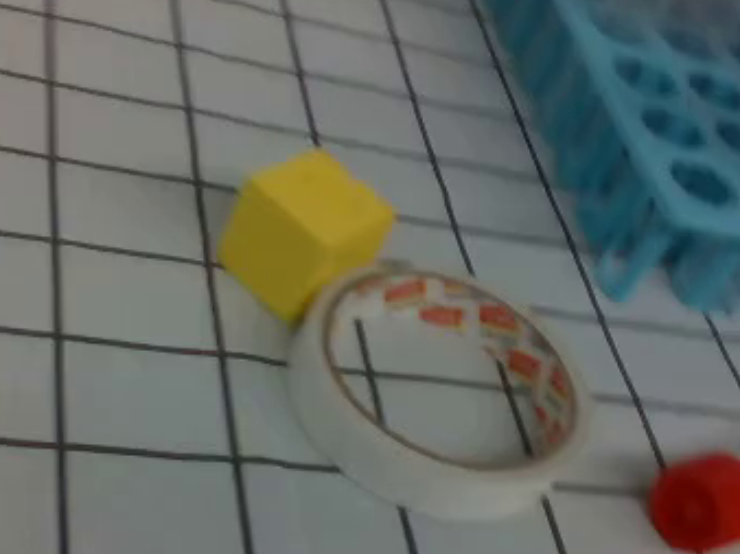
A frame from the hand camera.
the tape roll grip opening = 8.3 centimeters
the cube near (309, 222) physical width = 4.7 centimeters
the cube near (309, 222) distance to camera = 39.1 centimeters
